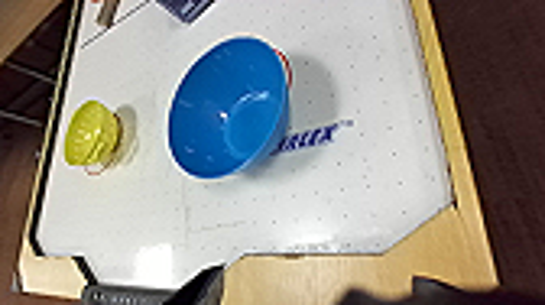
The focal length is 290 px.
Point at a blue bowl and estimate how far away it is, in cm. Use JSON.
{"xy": [228, 105], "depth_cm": 36.8}
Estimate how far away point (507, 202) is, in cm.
79.5
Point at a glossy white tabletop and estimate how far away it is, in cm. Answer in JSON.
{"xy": [358, 196], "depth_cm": 26.4}
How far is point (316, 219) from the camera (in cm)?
28.1
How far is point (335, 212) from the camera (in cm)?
27.2
